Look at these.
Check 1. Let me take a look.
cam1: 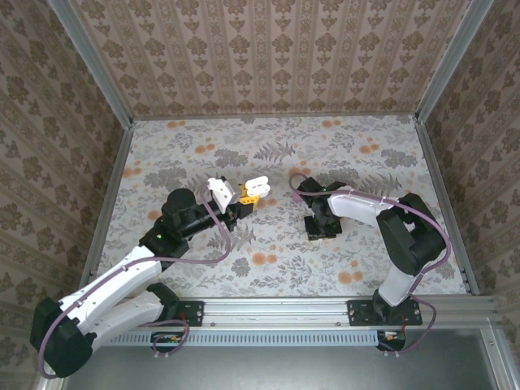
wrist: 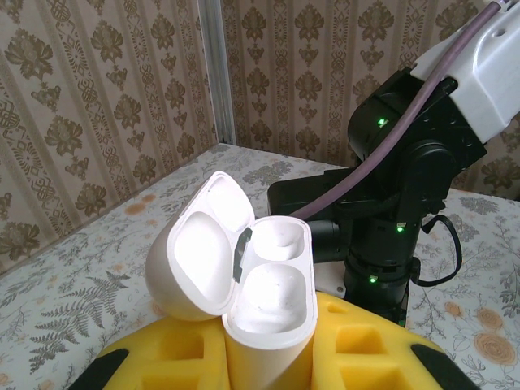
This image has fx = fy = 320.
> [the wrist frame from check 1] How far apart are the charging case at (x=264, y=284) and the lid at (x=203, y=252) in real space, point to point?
roughly 1.8 centimeters
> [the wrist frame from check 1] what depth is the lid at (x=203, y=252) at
roughly 7.4 centimeters
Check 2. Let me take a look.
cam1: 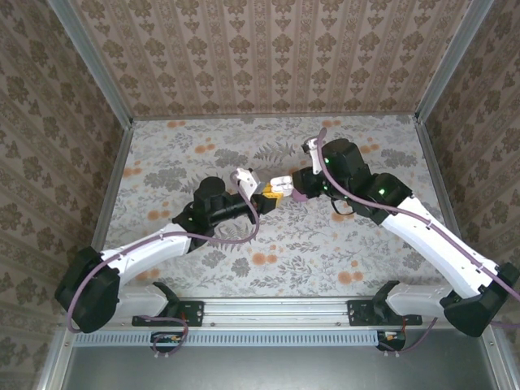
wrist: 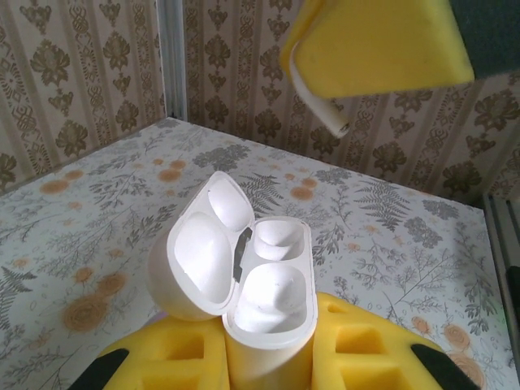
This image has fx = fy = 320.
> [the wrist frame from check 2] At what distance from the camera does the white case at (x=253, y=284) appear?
roughly 7.9 centimeters
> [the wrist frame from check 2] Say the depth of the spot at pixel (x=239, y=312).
roughly 7.1 centimeters
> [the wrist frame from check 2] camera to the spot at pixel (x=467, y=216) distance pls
roughly 54.8 centimeters
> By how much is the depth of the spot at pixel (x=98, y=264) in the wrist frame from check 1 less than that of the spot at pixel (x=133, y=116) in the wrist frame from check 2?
22.2 centimeters
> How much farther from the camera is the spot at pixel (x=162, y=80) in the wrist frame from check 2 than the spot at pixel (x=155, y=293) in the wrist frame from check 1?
71.6 centimeters
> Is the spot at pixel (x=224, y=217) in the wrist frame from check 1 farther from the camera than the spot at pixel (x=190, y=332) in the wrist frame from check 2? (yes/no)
yes
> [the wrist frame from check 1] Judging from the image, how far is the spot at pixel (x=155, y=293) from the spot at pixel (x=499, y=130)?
roughly 23.1 centimeters
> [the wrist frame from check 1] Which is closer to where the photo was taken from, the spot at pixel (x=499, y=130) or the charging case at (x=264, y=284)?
the charging case at (x=264, y=284)
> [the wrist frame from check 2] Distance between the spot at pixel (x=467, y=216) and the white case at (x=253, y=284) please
roughly 59.2 centimeters
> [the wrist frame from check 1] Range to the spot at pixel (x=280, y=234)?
roughly 10.3 centimeters
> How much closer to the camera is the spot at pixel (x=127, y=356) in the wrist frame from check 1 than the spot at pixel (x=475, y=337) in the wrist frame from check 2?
29.6 centimeters
